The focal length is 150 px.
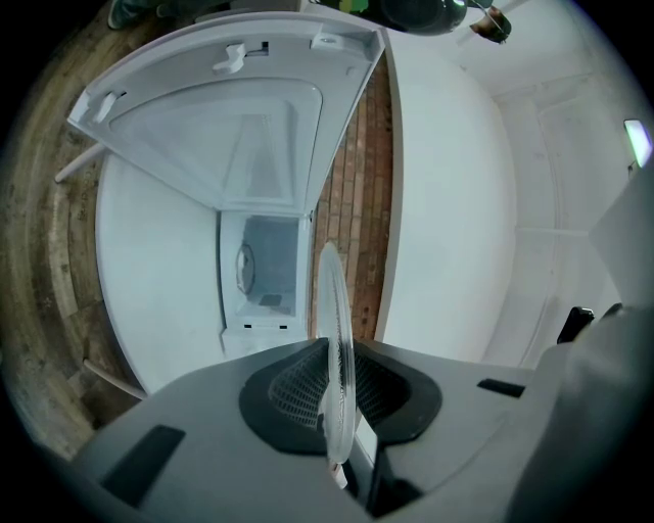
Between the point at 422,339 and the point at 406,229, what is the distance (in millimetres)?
685

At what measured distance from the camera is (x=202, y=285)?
0.320 meters

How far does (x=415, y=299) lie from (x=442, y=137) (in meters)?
0.979

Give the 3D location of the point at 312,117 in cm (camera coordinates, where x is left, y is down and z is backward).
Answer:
(1.4, -11.2, -9.6)

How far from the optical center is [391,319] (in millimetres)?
722

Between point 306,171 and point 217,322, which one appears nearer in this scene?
point 306,171

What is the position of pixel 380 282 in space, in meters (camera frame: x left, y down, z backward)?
(-0.279, 0.126, -0.830)

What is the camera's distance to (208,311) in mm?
345

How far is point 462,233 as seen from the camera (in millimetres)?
766

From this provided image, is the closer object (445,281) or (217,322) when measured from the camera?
(217,322)

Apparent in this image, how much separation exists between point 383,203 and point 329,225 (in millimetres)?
321

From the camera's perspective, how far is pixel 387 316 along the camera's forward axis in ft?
2.322

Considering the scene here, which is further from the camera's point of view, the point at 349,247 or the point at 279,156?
the point at 349,247

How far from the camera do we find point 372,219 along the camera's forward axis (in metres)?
0.770

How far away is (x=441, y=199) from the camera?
0.697m

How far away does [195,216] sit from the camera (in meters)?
0.266

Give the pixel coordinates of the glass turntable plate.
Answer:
(332, 306)

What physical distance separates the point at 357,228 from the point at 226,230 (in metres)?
0.572
